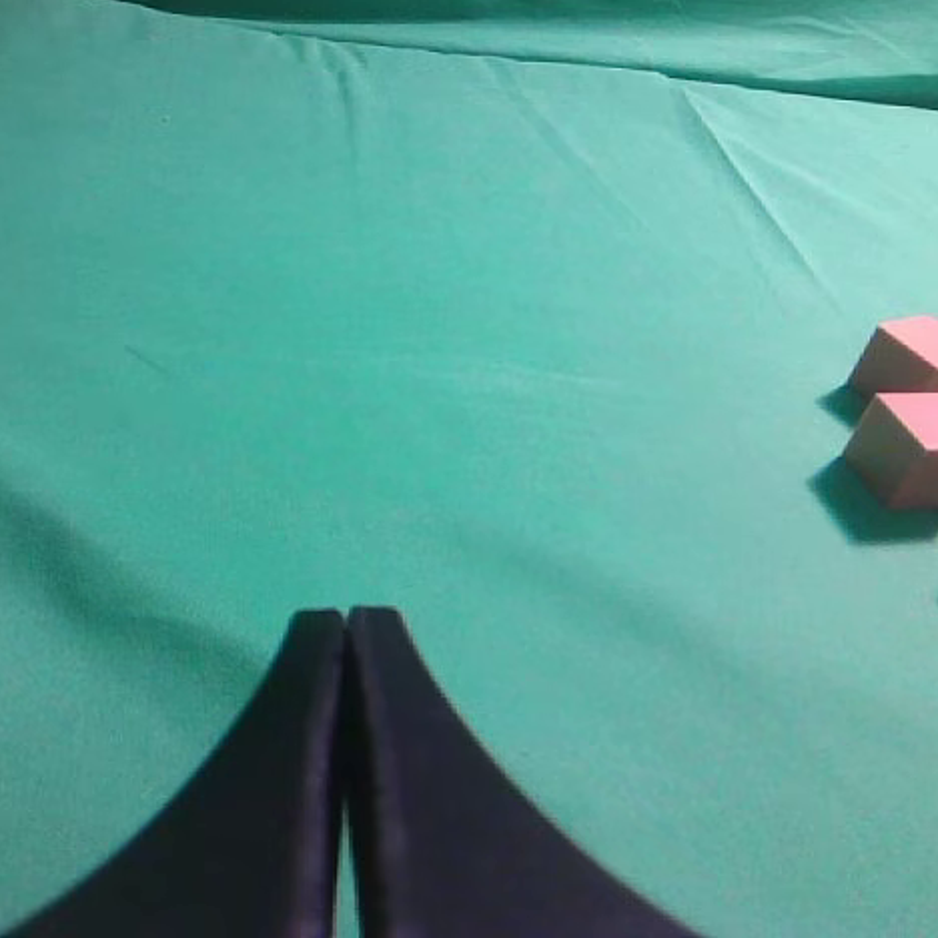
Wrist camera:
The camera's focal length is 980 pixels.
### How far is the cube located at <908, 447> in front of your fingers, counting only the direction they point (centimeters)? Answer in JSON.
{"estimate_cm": 20.8}

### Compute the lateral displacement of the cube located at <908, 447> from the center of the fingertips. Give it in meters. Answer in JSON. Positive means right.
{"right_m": 0.189}

